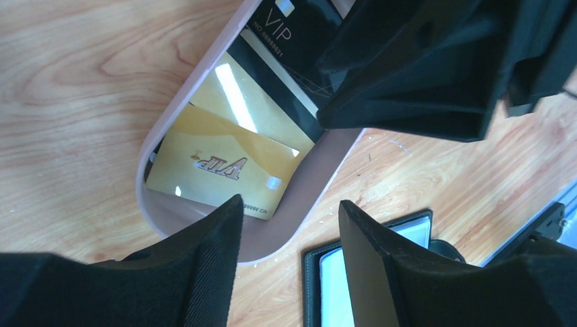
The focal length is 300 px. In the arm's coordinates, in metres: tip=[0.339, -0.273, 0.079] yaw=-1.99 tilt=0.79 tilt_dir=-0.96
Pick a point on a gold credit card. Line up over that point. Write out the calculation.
Gold credit card: pixel (217, 161)
Where the gripper would land: (257, 178)
Error right in the image ≈ -0.026 m
Error up in the image ≈ 0.012 m
Image right, in the arm's axes = (cos(yaw), sin(yaw)) = (cos(-1.99), sin(-1.99)) = (-0.407, -0.913)
Image up, in the arm's axes = (-sin(yaw), cos(yaw)) = (0.913, -0.407)
Move = error right × image right + error up × image up = -0.026 × (-0.407, -0.913) + 0.012 × (0.913, -0.407) = (0.022, 0.019) m
Target = tip + move = (0.339, -0.273) + (0.022, 0.019) = (0.361, -0.254) m
Distance to move = √(0.022² + 0.019²) = 0.029 m
Lined up before the move (within 0.02 m)? 0.029 ≥ 0.02, so no
